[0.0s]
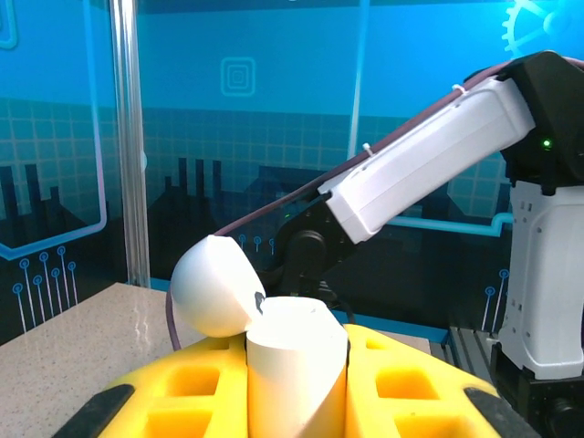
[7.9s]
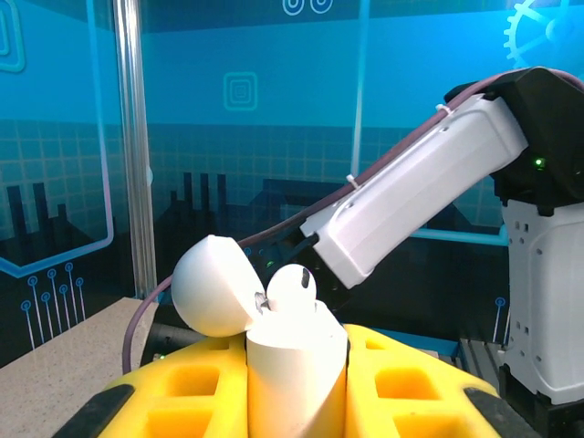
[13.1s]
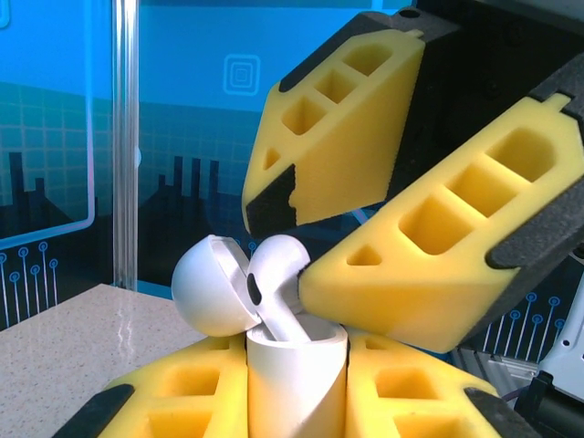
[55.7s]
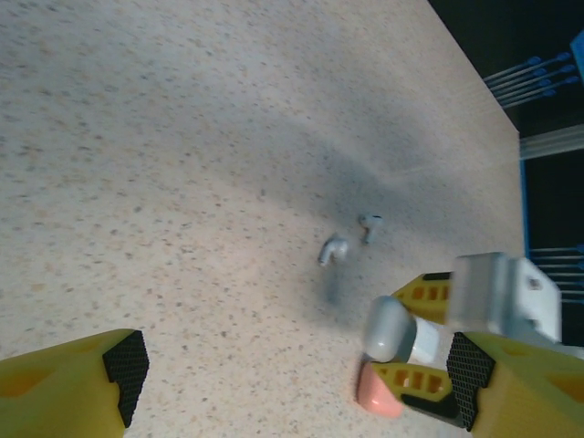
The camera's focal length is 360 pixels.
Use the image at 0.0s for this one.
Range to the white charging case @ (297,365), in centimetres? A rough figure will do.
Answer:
About 6 cm.
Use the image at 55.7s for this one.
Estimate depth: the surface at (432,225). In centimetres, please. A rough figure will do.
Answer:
About 46 cm.
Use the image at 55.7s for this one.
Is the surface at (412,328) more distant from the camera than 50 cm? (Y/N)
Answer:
N.
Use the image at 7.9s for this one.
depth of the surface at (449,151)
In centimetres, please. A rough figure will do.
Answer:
About 26 cm.
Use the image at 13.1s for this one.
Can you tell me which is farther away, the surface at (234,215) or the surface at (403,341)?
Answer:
The surface at (234,215).
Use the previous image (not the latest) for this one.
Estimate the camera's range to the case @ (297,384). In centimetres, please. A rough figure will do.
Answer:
About 6 cm.
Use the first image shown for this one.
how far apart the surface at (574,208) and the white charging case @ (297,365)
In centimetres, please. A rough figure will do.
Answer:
About 34 cm.
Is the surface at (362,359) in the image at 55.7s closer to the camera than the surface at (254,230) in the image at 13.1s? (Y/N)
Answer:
N.
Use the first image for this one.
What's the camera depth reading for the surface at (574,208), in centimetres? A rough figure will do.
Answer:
About 30 cm.
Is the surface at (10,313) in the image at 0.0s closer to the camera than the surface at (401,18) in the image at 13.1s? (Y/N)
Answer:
N.
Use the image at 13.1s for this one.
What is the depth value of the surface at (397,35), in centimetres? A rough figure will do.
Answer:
About 9 cm.
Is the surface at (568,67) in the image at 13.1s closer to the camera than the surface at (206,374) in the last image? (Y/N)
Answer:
Y.
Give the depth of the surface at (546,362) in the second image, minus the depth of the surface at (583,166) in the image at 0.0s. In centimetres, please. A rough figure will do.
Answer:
5 cm.
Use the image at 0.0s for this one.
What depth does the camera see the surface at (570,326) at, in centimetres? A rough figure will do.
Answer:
About 34 cm.
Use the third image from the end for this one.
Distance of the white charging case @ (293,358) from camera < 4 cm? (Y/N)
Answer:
N.
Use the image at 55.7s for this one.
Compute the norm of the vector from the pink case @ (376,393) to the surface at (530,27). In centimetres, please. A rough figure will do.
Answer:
About 61 cm.
